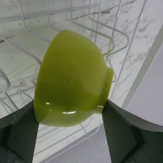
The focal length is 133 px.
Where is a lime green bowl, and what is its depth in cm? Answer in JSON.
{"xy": [67, 75], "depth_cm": 10.7}
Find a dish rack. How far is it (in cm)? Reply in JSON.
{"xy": [1, 71], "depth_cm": 19.6}
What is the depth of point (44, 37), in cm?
19.7
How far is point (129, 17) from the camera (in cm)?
26.2
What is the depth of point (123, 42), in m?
0.31
